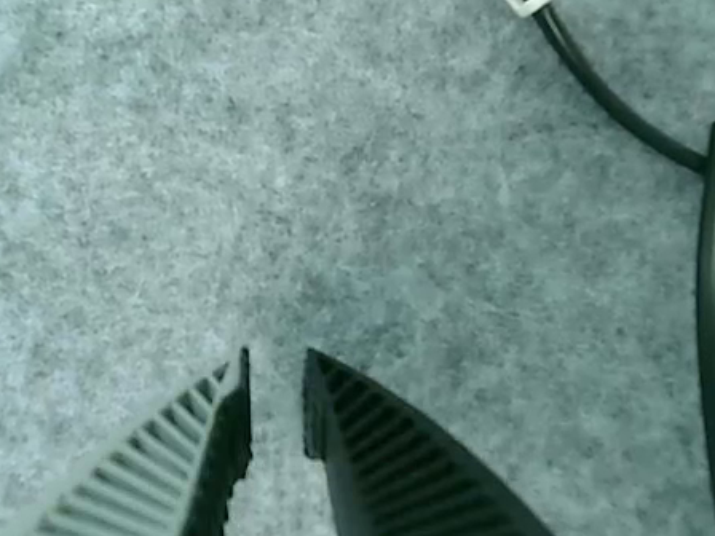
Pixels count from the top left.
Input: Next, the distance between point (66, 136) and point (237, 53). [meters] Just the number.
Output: 0.035
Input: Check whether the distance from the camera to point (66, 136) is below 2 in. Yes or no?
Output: No.
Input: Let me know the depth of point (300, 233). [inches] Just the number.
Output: 5.3
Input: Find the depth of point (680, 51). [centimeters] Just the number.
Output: 13.8
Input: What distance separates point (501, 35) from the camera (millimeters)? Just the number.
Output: 136
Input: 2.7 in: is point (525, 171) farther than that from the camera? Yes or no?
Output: Yes.
